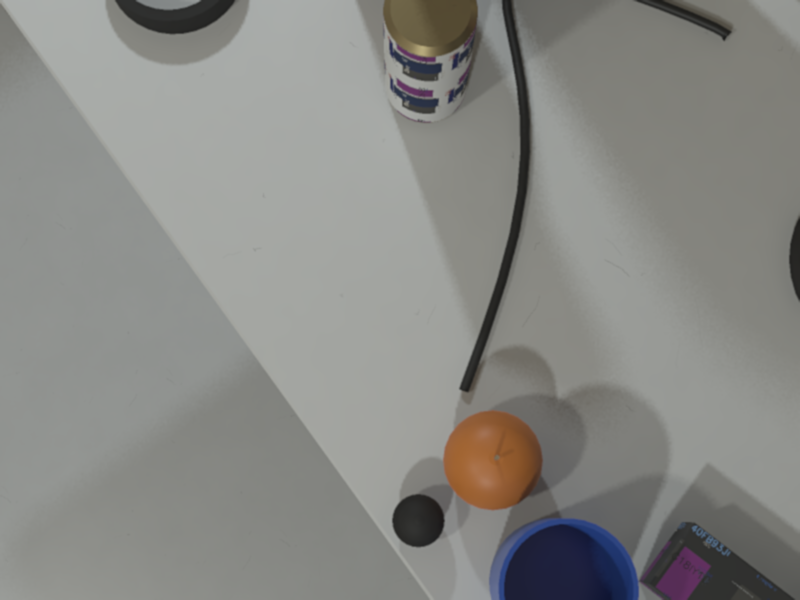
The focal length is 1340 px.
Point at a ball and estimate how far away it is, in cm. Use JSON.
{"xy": [418, 520], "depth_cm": 79.7}
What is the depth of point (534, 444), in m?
0.79
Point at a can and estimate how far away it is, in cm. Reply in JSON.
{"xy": [428, 55], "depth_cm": 74.1}
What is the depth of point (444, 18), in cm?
74.1
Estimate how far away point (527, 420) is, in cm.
83.9
